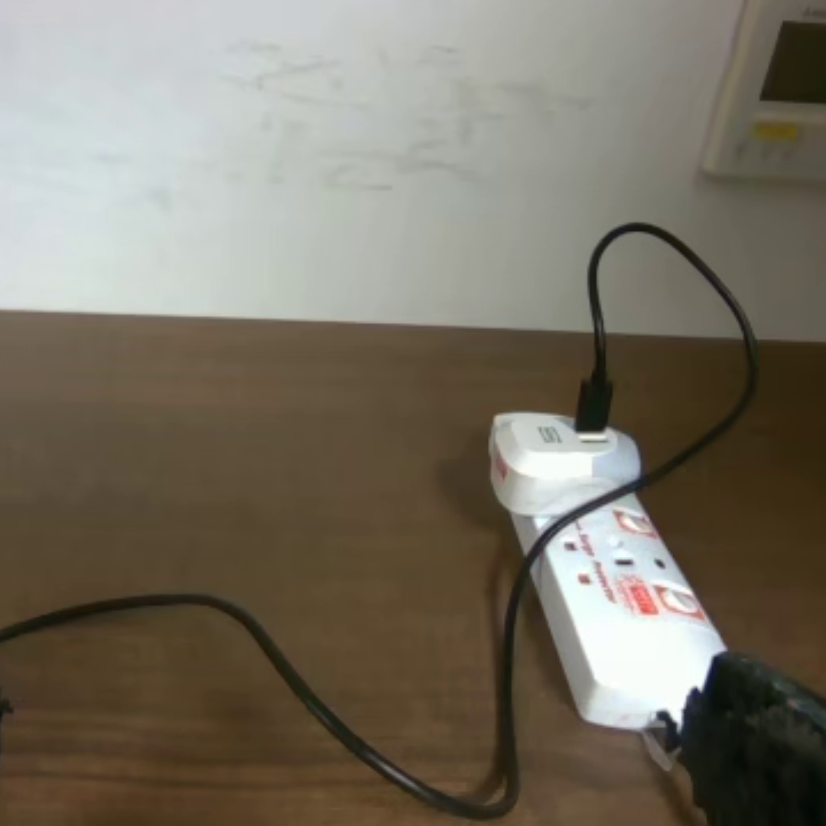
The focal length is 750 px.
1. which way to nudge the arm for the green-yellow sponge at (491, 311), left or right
Not in this picture.
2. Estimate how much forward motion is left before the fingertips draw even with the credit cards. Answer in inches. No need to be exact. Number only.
Can't see any credit cards.
